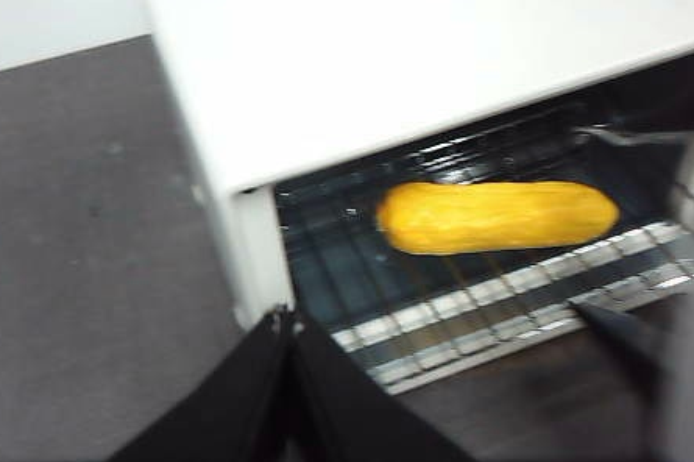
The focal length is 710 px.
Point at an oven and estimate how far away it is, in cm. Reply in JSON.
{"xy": [448, 13], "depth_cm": 38.0}
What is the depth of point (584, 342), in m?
0.46
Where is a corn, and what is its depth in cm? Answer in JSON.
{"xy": [498, 216], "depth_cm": 39.1}
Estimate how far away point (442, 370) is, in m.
0.45
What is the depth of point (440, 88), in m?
0.33
